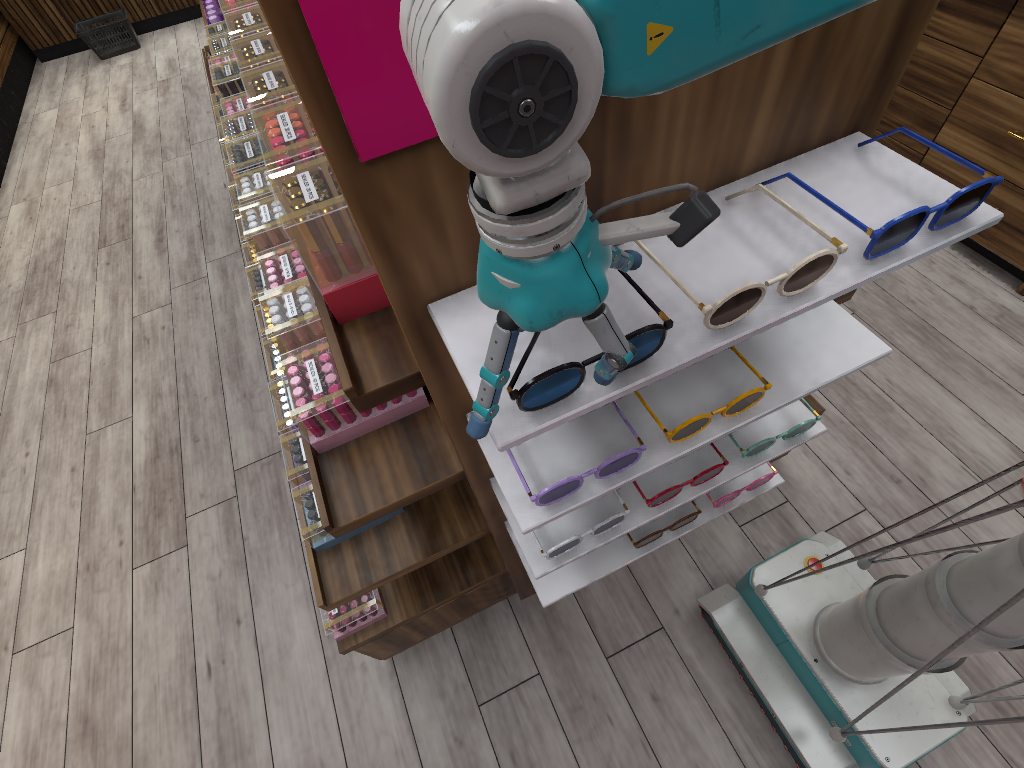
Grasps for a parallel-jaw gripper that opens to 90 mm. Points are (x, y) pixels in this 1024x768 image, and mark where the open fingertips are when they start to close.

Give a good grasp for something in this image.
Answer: [[756, 278], [784, 317]]

